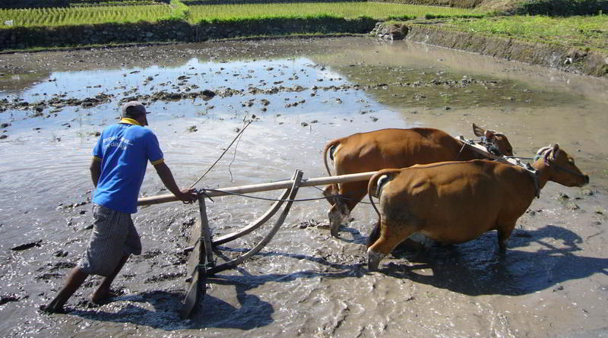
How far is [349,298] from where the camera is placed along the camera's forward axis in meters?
4.68

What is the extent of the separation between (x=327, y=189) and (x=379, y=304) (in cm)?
196

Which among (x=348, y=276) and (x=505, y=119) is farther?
(x=505, y=119)

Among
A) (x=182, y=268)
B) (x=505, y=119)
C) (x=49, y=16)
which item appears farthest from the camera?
(x=49, y=16)

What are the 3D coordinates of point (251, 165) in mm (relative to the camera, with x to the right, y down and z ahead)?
(-893, -51, 8203)

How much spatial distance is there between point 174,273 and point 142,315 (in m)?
0.74

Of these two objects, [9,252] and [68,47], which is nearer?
[9,252]

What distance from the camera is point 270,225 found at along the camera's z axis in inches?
249

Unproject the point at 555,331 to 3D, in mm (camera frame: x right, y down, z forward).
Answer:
(2152, 1394, 4156)

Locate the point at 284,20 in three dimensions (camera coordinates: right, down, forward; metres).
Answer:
(-1.16, -8.89, 28.95)

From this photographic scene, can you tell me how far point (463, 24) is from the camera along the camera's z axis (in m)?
25.0

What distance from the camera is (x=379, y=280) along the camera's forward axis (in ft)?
16.3

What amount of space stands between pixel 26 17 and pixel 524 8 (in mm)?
29125

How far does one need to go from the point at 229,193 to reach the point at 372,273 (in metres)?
1.71

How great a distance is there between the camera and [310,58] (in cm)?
2048

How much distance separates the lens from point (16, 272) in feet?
16.9

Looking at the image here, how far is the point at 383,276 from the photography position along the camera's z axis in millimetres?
5043

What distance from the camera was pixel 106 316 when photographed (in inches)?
174

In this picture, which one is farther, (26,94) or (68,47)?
(68,47)

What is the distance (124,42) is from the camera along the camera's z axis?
2553 centimetres

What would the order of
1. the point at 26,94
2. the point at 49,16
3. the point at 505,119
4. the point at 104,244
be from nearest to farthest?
the point at 104,244, the point at 505,119, the point at 26,94, the point at 49,16

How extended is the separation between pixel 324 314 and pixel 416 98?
9.24 meters

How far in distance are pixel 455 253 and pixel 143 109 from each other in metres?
3.67
